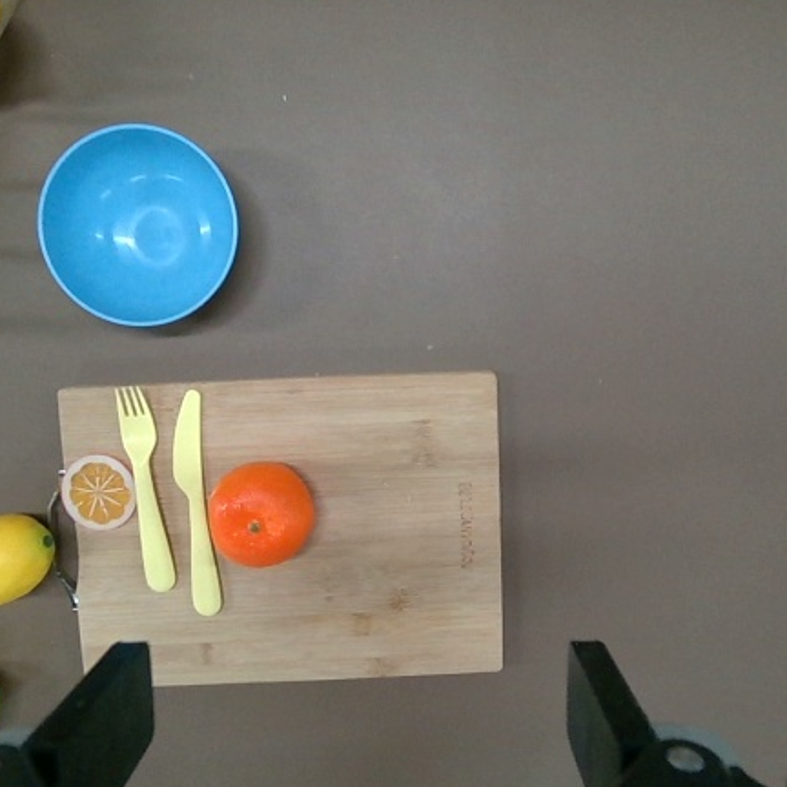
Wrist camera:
### Which way should the camera pan to push the orange at (261, 509) further from the centre of the view, right or left?
right

### To blur out the orange at (261, 509) for privacy, which half of the image can stay sharp, right or left?
right

